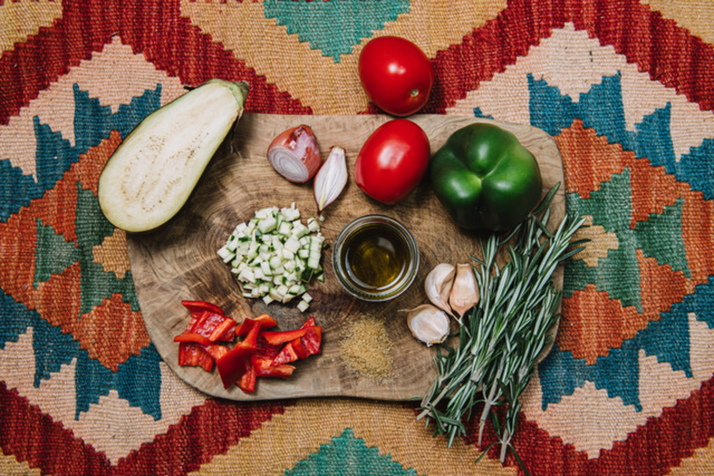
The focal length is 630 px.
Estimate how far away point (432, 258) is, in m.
0.52
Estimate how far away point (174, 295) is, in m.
0.51
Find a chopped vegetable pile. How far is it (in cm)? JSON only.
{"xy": [248, 349], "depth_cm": 49.1}
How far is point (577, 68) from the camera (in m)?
0.55
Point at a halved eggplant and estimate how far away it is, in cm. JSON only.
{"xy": [168, 155], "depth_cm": 48.5}
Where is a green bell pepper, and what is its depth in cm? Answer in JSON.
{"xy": [486, 178], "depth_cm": 47.3}
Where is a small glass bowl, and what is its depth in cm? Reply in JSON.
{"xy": [353, 273], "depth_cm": 50.9}
